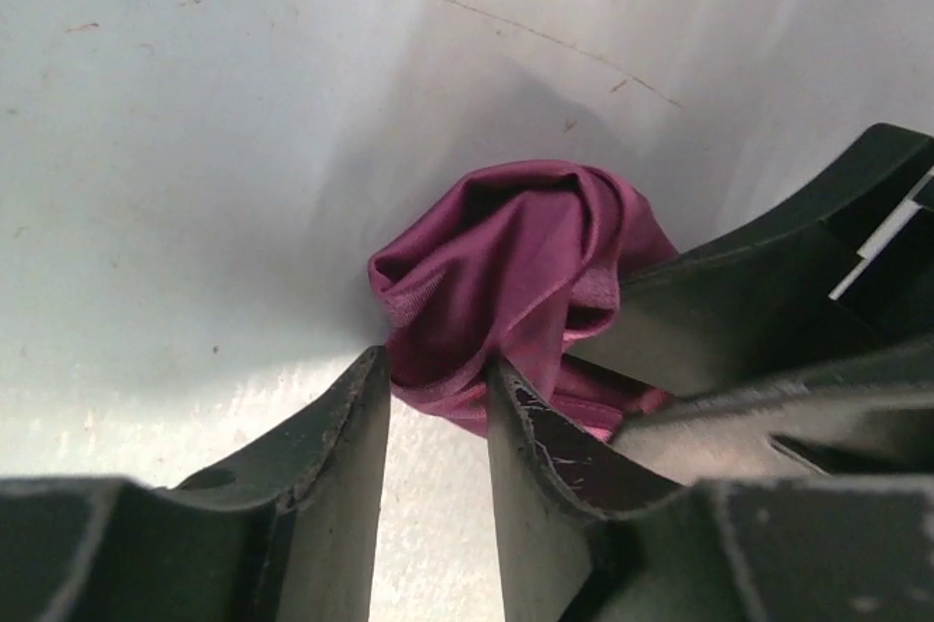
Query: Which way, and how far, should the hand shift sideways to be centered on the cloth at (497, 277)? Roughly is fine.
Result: right by 16 mm
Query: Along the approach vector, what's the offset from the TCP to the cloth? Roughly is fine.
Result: 18 mm
